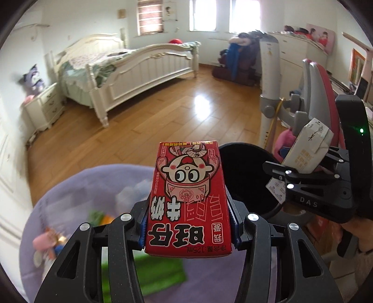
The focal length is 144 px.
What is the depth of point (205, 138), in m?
1.13
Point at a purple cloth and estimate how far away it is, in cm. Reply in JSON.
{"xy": [77, 193], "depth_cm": 20.7}
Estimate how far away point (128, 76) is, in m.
1.25
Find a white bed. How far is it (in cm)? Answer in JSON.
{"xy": [130, 70], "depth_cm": 123.1}
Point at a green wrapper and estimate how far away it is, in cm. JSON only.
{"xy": [158, 270], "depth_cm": 13.5}
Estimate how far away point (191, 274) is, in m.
0.14
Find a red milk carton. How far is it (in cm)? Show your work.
Location: (189, 198)
Edge pixels: (149, 200), (227, 198)
Apparent size = √((227 - 149)² + (200 - 198)²) = 78 px
Physical size ≈ 5.1 cm
Depth = focal length · physical size / apparent size = 144 · 5.1 / 78 = 9.4 cm
